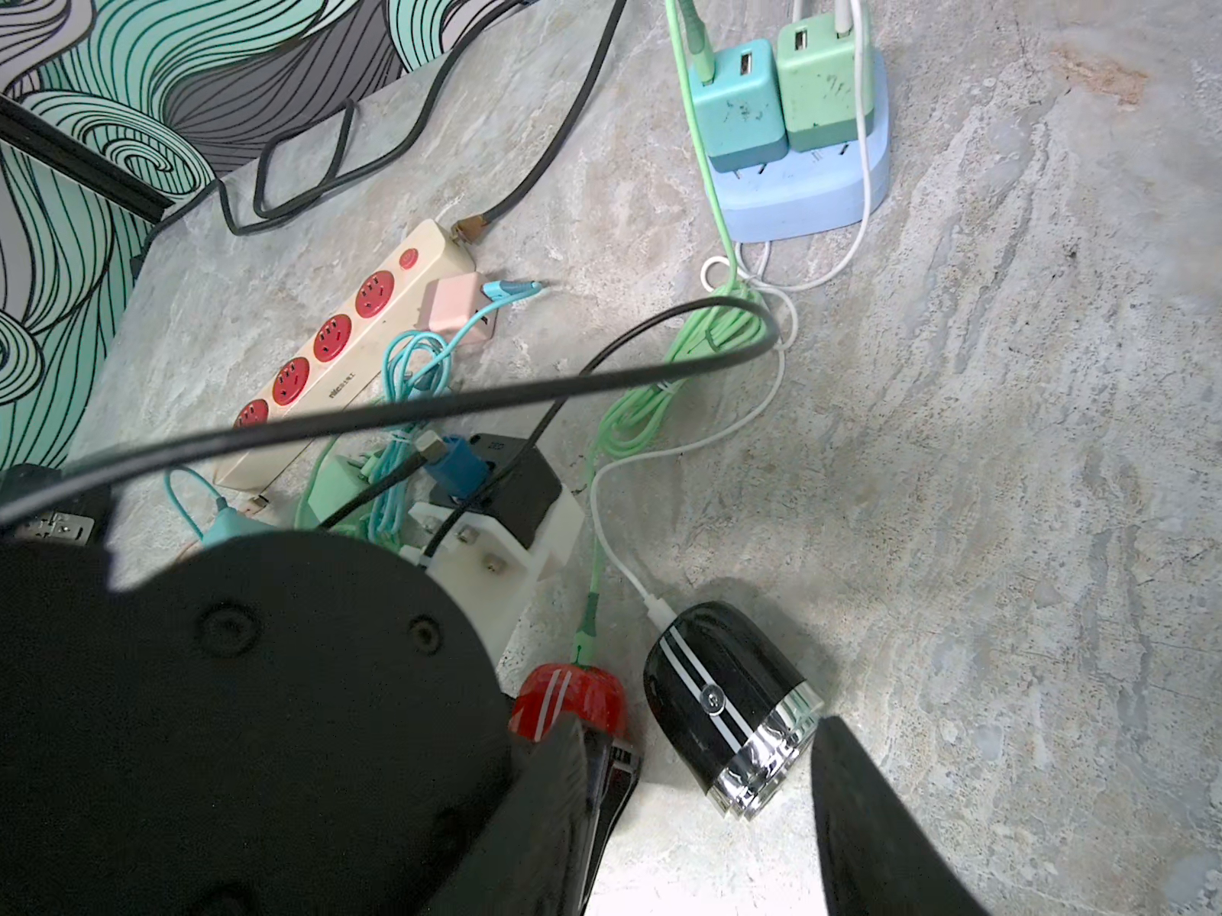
**Question:** 3 centimetres of clearance, enough for the teal cube charger located at (740, 112)?
**Answer:** No.

**Question:** Can you tell how far the teal cube charger located at (740, 112) is from the camera? Round it. Say it as you would aloud.
**Answer:** Twenty-five centimetres.

